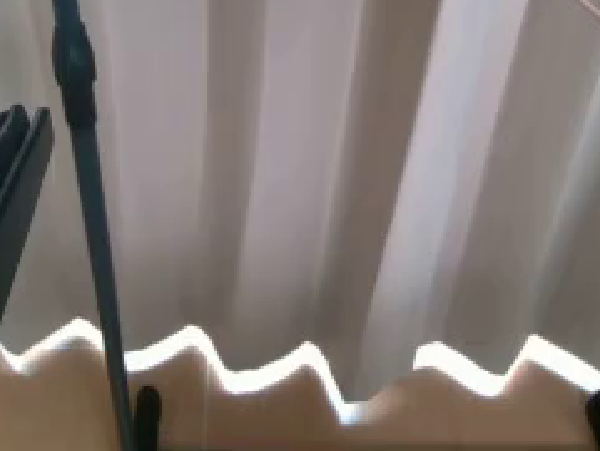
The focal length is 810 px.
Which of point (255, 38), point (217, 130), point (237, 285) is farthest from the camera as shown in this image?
point (237, 285)

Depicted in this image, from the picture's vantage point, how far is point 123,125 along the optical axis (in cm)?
104.7

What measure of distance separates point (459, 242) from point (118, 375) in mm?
562

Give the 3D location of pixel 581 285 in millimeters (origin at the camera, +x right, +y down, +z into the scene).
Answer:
(459, 95, 1353)

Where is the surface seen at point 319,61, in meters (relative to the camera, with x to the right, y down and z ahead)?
(0.025, -0.198, 0.972)

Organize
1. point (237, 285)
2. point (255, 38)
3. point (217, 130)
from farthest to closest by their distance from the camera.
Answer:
point (237, 285)
point (217, 130)
point (255, 38)

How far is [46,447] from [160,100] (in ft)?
2.11

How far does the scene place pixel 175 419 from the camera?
1382 mm

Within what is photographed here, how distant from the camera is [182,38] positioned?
0.96 m

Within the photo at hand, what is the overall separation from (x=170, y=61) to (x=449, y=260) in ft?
1.81

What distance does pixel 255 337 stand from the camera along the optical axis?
136.1 cm

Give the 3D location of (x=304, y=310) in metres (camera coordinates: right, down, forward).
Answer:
(0.009, 0.135, 1.351)

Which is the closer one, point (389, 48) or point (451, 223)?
point (389, 48)

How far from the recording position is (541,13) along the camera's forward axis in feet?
3.15

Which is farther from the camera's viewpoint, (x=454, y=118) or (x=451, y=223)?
(x=451, y=223)

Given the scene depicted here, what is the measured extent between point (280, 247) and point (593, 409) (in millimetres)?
635

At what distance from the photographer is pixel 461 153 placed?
1.09 metres

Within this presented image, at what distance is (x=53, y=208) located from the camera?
3.925 feet

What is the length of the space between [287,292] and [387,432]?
30.4cm

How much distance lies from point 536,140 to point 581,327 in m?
0.47

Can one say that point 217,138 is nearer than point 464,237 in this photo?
Yes

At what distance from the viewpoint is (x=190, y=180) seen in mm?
1148

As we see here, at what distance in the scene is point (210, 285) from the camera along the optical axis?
130.5 cm
